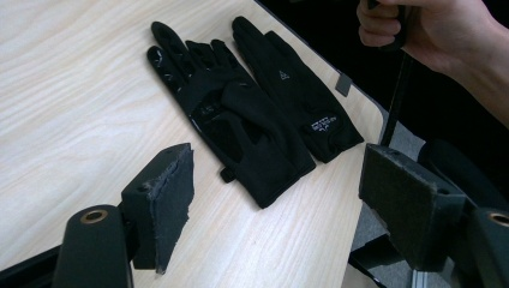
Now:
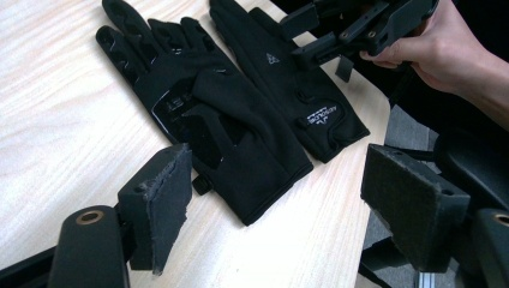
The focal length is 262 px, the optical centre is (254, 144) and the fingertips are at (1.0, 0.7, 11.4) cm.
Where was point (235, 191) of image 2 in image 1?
[254, 180]
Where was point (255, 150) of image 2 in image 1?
[269, 150]
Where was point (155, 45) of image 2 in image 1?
[192, 62]
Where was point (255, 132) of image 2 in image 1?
[269, 135]
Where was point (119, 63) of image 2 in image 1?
[164, 75]
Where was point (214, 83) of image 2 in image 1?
[237, 94]
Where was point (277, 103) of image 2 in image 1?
[287, 112]
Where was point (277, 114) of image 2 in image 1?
[287, 121]
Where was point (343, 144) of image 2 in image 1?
[341, 149]
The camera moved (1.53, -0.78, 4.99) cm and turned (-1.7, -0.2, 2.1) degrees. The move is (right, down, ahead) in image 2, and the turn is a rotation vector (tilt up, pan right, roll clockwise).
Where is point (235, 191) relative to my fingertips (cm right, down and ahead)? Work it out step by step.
In image 1: (254, 180)
Lens distortion: small
Corrected for the turn = (254, 180) rotated by (1.7, 0.2, -2.1) degrees = (256, 172)
Shift in x = 256 - 235 = 21 px
Pixels from centre = 256 - 254 = 2 px
Depth = (focal length * move right - pixels from centre * move ahead) / shift = (262 * 1.53 - 2 * 4.99) / 21 = (400.86 - 9.98) / 21 = 390.88 / 21 = 18.6 cm
Right of the camera = (x - centre x) * depth / focal length = (235 - 254) * 18.6 / 262 = -1.3 cm
Down from the camera = (y - centre y) * depth / focal length = (191 - 144) * 18.6 / 262 = 3.3 cm
From the fingertips = (right, down, depth) - fingertips = (-1.3, 3.3, 18.6) - (1.0, 0.7, 11.4) = (-2.3, 2.6, 7.2) cm
Between the fingers? no
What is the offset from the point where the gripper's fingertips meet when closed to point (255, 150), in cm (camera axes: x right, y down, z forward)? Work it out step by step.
In image 1: (269, 150)
Lens distortion: small
Corrected for the turn = (269, 150) rotated by (1.7, 0.2, -2.1) degrees = (270, 142)
Shift in x = 270 - 255 = 15 px
Pixels from centre = 270 - 254 = 16 px
Depth = (focal length * move right - pixels from centre * move ahead) / shift = (262 * 1.53 - 16 * 4.99) / 15 = (400.86 - 79.84) / 15 = 321.02 / 15 = 21.4 cm
Right of the camera = (x - centre x) * depth / focal length = (255 - 254) * 21.4 / 262 = 0.1 cm
Down from the camera = (y - centre y) * depth / focal length = (150 - 144) * 21.4 / 262 = 0.5 cm
From the fingertips = (right, down, depth) - fingertips = (0.1, 0.5, 21.4) - (1.0, 0.7, 11.4) = (-0.9, -0.2, 10.0) cm
Between the fingers? no
